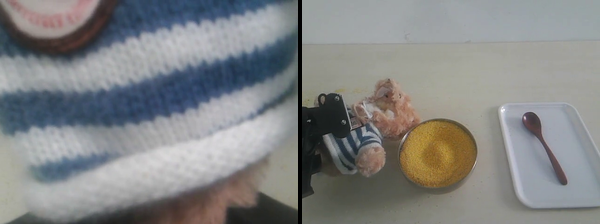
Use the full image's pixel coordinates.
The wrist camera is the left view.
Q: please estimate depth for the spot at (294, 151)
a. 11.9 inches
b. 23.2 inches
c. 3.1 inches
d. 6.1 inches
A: d
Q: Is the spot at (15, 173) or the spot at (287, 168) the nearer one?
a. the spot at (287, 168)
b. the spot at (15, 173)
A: a
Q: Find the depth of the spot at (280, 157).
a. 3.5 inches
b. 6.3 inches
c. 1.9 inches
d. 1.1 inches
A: b
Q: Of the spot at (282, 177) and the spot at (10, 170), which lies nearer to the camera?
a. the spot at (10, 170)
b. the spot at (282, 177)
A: b
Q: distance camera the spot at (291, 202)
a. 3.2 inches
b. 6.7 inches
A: b
